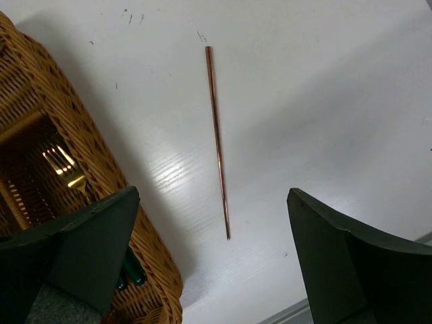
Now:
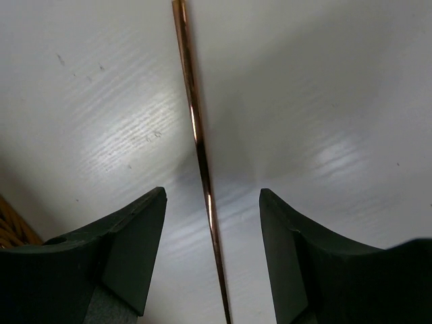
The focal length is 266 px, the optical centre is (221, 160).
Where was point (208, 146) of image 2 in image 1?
[219, 112]
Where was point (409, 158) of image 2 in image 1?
[318, 119]
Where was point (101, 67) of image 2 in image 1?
[171, 75]
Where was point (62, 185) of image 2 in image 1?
[140, 135]
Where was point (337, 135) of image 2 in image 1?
[281, 107]
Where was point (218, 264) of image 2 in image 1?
[222, 184]
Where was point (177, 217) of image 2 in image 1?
[201, 153]
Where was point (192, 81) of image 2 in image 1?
[212, 81]
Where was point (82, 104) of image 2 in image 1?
[159, 92]
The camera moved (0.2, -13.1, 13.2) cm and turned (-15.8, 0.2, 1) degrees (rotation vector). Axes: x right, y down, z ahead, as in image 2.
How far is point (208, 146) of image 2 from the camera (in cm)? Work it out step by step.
In image 1: (219, 112)
Lens distortion: small
With the camera's turn undone = (219, 112) rotated by (15.8, -0.2, -1) degrees = (216, 30)
Parallax in y = 30 - 146 = -116 px
Pixels from centre = 30 - 160 = -130 px
Depth = (focal length * move down - pixels from centre * move ahead) / parallax = (266 * (-13.1) - (-130) * 13.2) / (-116) = (-3484.6 - (-1716)) / (-116) = -1768.6 / (-116) = 15.2 cm
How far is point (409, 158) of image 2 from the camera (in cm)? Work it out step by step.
In image 1: (318, 119)
Lens distortion: small
With the camera's turn undone = (318, 119) rotated by (15.8, -0.2, -1) degrees = (324, 37)
Parallax in y = 37 - 158 = -121 px
Pixels from centre = 37 - 160 = -123 px
Depth = (focal length * move down - pixels from centre * move ahead) / parallax = (266 * (-13.1) - (-123) * 13.2) / (-121) = (-3484.6 - (-1623.6)) / (-121) = -1861 / (-121) = 15.4 cm
